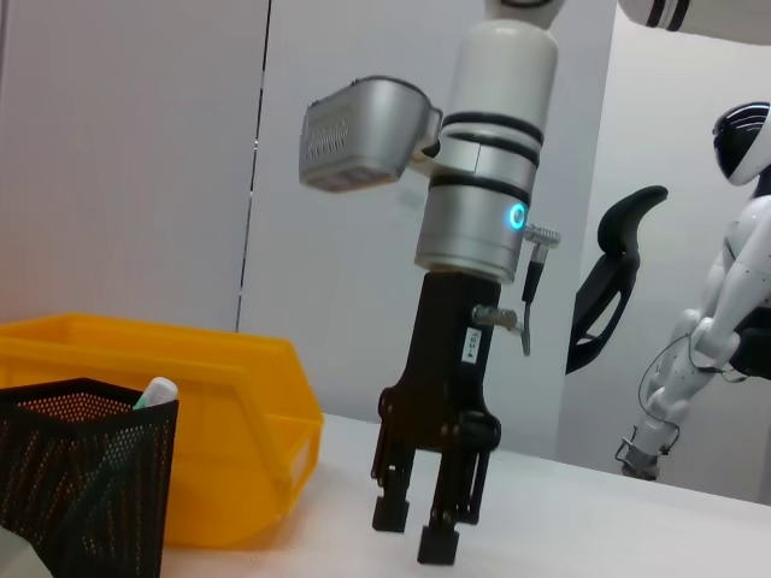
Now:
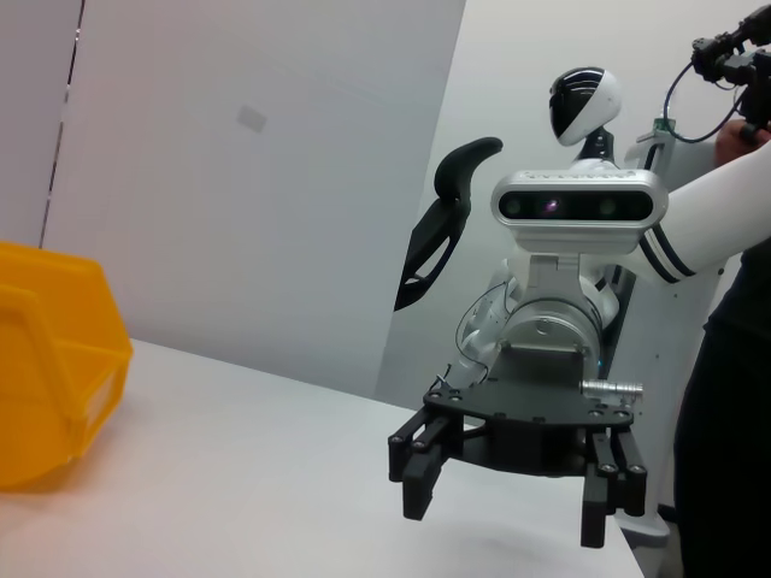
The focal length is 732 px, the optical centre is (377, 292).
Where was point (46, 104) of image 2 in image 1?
[235, 208]
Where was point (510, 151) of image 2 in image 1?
[675, 198]
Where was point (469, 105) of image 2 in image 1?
[626, 157]
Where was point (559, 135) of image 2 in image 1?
[729, 175]
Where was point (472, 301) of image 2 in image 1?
[653, 357]
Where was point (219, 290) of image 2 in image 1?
[394, 361]
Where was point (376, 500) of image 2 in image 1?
[567, 558]
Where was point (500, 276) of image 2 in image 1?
[682, 328]
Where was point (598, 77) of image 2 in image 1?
[764, 111]
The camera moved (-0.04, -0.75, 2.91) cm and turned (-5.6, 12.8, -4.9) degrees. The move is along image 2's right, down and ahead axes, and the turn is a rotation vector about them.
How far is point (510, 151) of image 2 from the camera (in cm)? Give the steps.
Match in image 1: (675, 198)
Lens distortion: small
With the camera's turn undone = (675, 198) rotated by (5.6, -12.8, 4.9) degrees = (510, 150)
Shift in y = 150 − 151 = -1 px, too small to triangulate
Depth ≈ 254.9 cm
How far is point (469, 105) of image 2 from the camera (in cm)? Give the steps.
Match in image 1: (626, 157)
Lens distortion: small
With the camera's turn undone = (626, 157) rotated by (5.6, -12.8, 4.9) degrees = (470, 105)
Shift in x = 470 − 469 = 1 px, too small to triangulate
Depth ≈ 252.0 cm
